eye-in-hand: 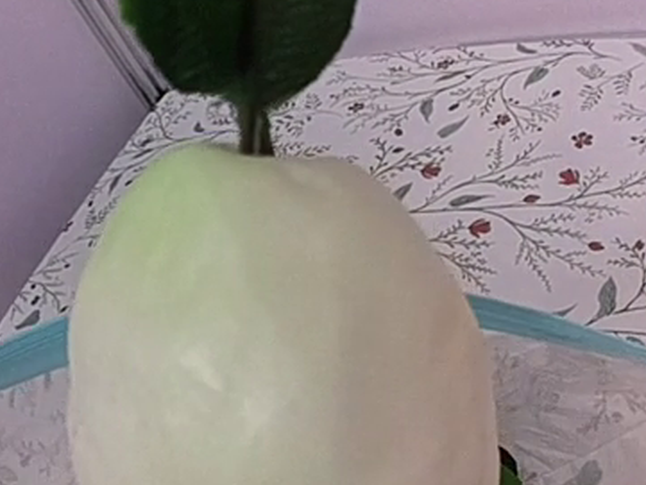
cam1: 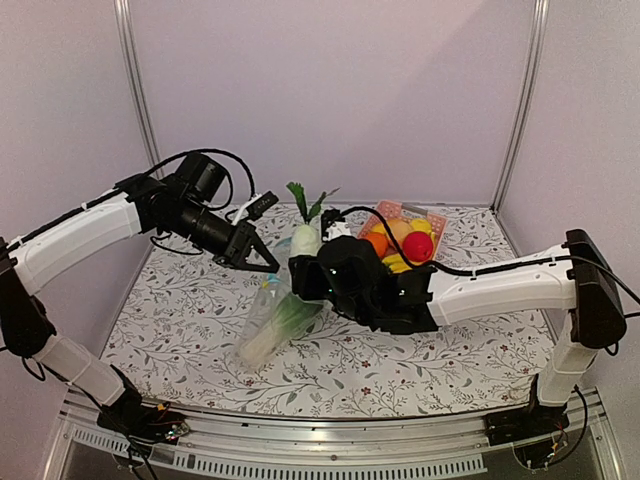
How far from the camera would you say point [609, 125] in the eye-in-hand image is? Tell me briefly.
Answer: Estimated at 16.3 inches.
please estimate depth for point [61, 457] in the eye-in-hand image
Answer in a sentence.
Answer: The camera is 15.7 inches from point [61, 457] in the eye-in-hand image.
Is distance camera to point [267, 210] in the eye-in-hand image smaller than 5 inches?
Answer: Yes
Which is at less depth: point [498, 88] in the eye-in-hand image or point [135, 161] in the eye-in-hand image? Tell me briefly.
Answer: Closer: point [498, 88] in the eye-in-hand image
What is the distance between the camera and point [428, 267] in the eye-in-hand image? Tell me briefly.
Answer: Roughly 2.7 inches from the viewpoint.
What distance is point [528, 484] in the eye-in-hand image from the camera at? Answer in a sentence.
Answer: The depth is 10.9 inches.
